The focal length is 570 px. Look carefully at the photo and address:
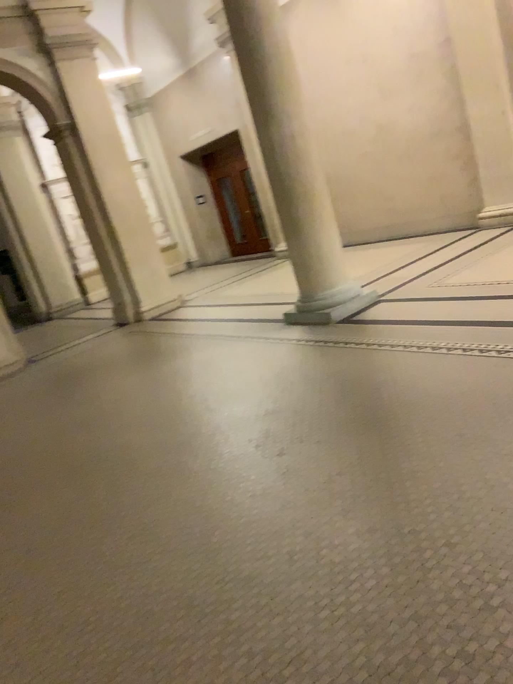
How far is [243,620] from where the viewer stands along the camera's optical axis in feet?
6.62

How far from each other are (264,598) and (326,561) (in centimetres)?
28

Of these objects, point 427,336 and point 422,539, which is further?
point 427,336

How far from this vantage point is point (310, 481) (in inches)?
111

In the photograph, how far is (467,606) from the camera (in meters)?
1.80

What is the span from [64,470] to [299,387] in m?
1.71

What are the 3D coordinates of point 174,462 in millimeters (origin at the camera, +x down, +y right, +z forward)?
(776, -495, 3459)

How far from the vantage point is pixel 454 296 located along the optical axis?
500 cm

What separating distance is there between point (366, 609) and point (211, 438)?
1.90 m

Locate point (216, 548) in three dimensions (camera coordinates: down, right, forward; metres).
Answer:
(0.93, -0.17, 2.48)

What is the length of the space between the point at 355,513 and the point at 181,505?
947mm

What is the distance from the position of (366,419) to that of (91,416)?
8.25 feet

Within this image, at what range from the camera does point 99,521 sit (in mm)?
3006

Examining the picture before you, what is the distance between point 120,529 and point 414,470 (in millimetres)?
1473

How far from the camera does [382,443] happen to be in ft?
9.71

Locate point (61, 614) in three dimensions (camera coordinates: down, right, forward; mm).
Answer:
(1153, -797, 2344)

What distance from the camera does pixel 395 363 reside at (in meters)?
3.99

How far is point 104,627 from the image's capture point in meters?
2.19

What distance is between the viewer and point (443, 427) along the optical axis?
2926 millimetres
